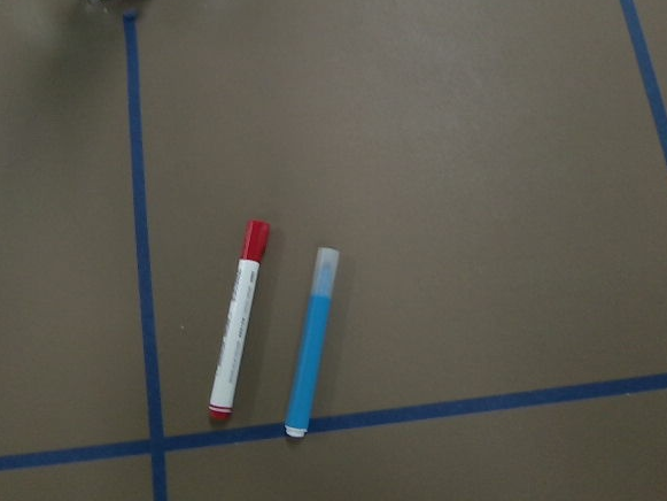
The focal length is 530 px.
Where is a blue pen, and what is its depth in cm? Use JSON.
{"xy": [326, 261], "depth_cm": 39.4}
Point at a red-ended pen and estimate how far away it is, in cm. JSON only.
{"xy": [257, 229], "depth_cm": 40.1}
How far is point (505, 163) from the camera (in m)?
0.403
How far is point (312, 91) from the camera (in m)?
0.433
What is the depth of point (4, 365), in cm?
40.0
